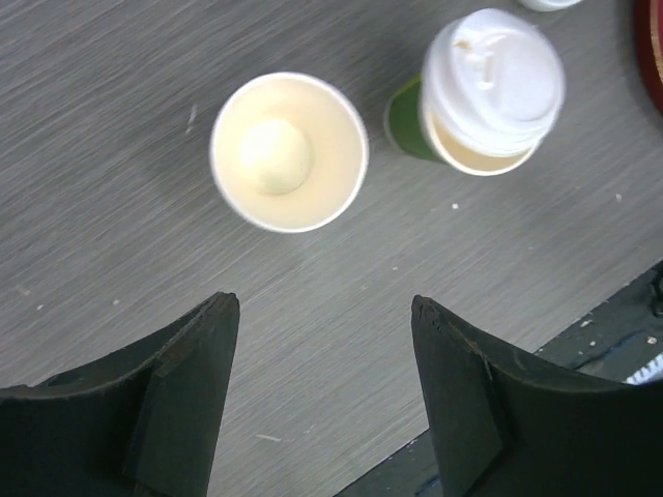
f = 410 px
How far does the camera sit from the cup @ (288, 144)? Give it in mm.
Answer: 328
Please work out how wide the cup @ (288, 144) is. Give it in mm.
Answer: 88
